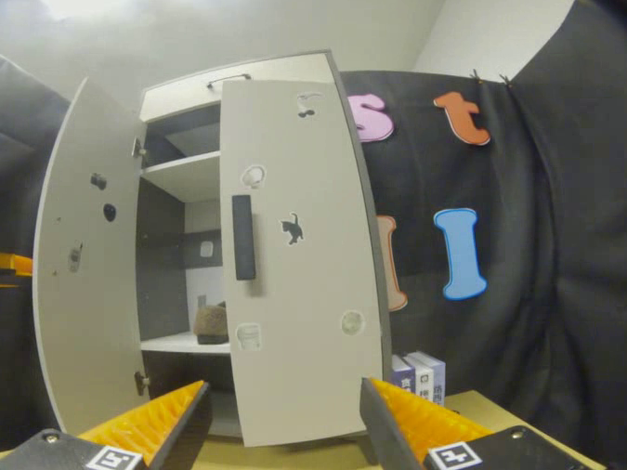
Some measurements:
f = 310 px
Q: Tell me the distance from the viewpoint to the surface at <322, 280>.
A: 47 cm
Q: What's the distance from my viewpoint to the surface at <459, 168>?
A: 88 cm
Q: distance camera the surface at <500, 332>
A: 78 cm
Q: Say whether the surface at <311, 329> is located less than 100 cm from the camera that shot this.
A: yes
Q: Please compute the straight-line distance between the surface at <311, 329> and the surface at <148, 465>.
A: 40 cm
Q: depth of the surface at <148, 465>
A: 6 cm
